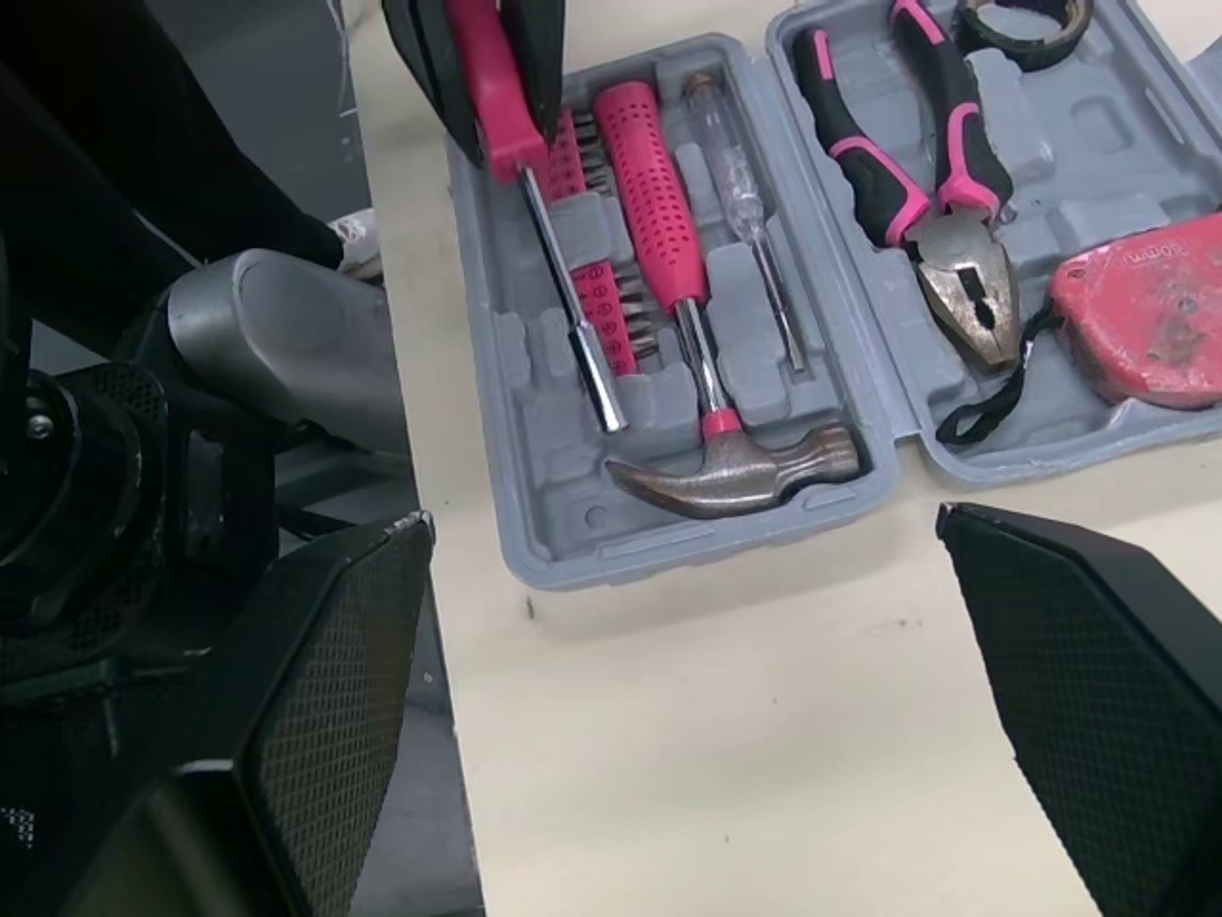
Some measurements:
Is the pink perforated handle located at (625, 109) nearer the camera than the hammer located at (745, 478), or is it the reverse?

the hammer

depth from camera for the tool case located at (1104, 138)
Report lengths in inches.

9.9 in

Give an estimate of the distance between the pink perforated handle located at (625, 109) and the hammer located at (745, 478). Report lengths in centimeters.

15.5 cm

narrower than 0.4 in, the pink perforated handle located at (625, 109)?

no

